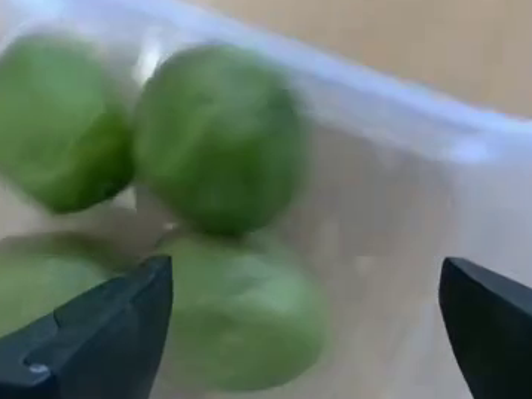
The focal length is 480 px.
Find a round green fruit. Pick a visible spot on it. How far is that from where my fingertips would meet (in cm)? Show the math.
Where the fingertips would meet: at (292, 280), depth ≈ 11.0 cm
Round green fruit: at (219, 118), depth ≈ 11.9 cm
Forward = object depth - fingertip depth = 11.9 - 11.0 = 0.9 cm
Right of the fingertips ≈ -1.7 cm
Down from the fingertips ≈ -3.8 cm
Total distance = sqrt(forward^2 + right^2 + down^2) = sqrt(0.9^2 + (-1.7)^2 + (-3.8)^2) = 4.3 cm
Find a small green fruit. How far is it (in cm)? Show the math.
Position in the image: (248, 311)
Edges: (239, 243), (251, 389)
Span in the image = sqrt((251 - 239)^2 + (389 - 243)^2) = 146 px
Physical span ≈ 4.3 cm
Distance = focal length * physical span / span in the image = 480 * 4.3 / 146 = 14.1 cm
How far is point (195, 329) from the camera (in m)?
0.134
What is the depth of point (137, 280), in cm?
9.2
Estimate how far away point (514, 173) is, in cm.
16.6
